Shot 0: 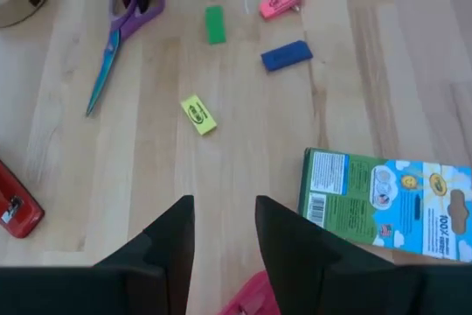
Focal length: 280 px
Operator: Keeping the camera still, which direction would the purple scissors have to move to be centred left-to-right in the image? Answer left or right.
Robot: right
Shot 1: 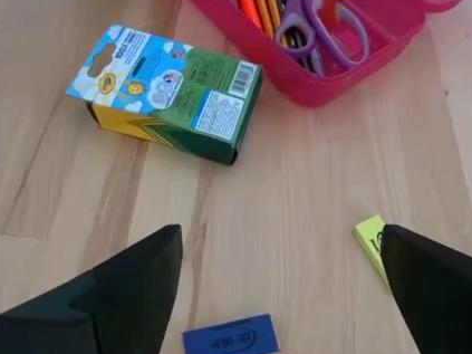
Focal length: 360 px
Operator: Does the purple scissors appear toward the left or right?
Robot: right
